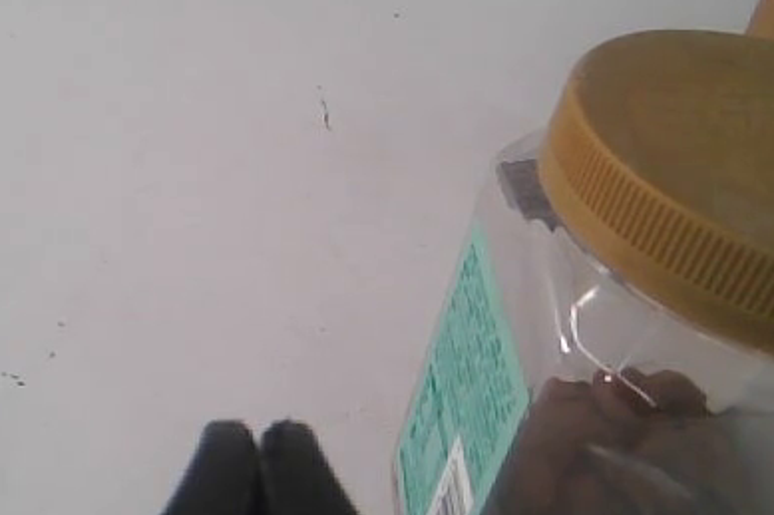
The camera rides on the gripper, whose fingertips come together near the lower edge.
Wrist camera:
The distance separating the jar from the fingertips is 101 mm.
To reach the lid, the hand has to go right.
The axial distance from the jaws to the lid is 74 mm.
